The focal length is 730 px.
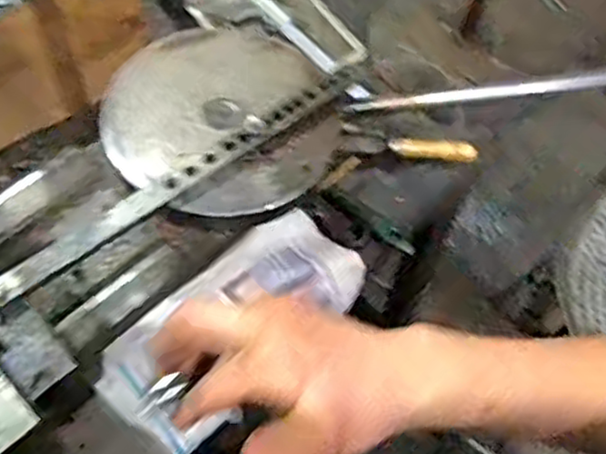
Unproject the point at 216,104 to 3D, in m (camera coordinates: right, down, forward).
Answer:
(-0.070, -0.100, 0.592)

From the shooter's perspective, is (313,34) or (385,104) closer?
(385,104)

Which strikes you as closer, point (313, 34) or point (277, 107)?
point (277, 107)

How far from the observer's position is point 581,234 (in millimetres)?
778

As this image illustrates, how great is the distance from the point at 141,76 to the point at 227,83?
0.241 ft

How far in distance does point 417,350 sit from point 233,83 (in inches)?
12.51

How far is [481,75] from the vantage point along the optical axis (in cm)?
194.9

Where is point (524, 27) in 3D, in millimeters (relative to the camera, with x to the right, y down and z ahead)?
(584, -526, 1913)

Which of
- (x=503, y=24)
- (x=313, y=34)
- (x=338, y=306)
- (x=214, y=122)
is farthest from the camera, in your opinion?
(x=503, y=24)

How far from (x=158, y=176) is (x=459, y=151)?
0.32 metres

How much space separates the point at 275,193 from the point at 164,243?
0.10 meters

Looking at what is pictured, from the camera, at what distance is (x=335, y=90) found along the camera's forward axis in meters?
0.60

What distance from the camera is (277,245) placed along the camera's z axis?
26.37 inches

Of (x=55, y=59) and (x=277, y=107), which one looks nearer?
(x=277, y=107)

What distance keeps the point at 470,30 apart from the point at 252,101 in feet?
4.79

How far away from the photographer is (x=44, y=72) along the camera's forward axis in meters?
0.68

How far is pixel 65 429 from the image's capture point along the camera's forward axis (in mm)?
558

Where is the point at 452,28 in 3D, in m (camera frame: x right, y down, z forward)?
(0.393, -0.524, 1.914)

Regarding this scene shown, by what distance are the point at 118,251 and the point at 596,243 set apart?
50.2cm

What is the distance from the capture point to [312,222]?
0.69m

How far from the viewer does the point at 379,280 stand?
971 millimetres

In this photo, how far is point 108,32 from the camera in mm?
702

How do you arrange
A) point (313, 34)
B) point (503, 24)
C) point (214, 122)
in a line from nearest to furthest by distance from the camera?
point (214, 122) < point (313, 34) < point (503, 24)
